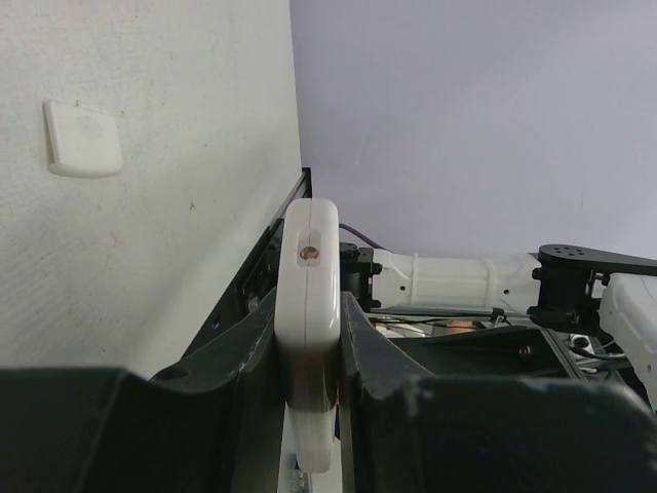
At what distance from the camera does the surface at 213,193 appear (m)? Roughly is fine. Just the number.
0.38
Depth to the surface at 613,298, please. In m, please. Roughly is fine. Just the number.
0.41
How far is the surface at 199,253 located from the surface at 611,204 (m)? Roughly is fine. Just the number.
0.75
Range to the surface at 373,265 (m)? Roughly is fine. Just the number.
0.48
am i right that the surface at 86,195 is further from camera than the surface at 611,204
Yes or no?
No
